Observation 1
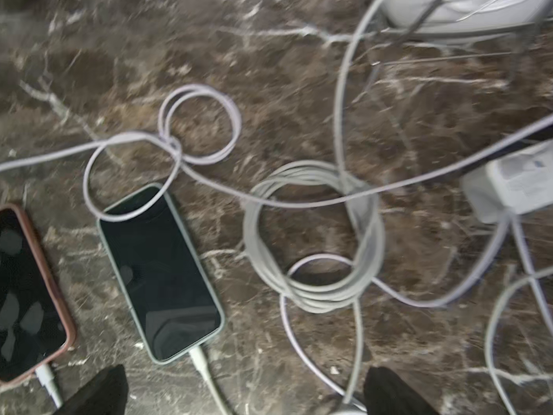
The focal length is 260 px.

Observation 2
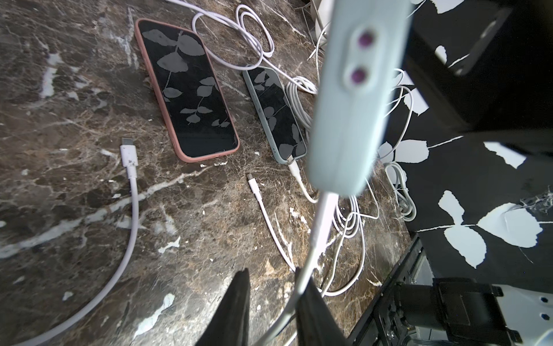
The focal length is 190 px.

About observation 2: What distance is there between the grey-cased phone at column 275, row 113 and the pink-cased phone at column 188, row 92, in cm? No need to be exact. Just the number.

13

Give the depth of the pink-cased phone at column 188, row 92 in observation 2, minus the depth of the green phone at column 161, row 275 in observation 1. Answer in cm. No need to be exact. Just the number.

-4

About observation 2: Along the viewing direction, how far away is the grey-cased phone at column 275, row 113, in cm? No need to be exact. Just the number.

30

